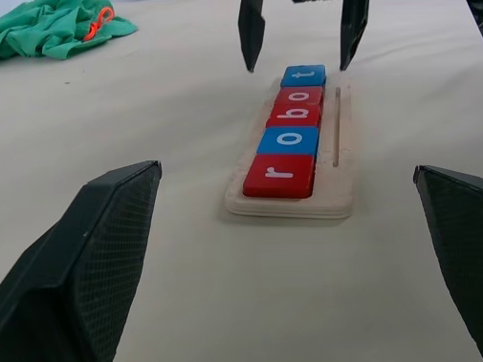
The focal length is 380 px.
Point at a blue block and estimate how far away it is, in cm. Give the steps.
Location: (279, 140)
Opposite edges: (261, 139), (317, 141)
Span in the image = sqrt((317 - 261)^2 + (141 - 139)^2) = 56 px
Actual span ≈ 3.2 cm
Depth = focal length * actual span / span in the image = 380 * 3.2 / 56 = 21.7 cm
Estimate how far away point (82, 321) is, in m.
0.06
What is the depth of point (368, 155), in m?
0.21
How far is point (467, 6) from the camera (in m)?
0.45
